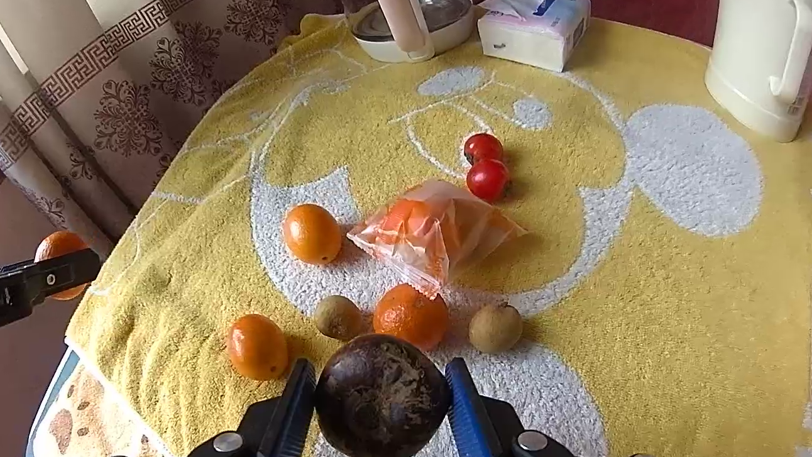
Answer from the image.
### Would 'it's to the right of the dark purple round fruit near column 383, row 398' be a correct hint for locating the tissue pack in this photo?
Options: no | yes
yes

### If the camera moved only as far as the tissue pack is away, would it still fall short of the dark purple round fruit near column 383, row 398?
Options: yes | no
no

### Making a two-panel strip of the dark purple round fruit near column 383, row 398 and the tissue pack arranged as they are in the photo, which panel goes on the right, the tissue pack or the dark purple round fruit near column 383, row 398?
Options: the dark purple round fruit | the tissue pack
the tissue pack

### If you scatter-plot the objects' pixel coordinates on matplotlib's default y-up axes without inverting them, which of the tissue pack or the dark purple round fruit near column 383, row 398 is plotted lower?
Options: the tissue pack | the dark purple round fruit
the tissue pack

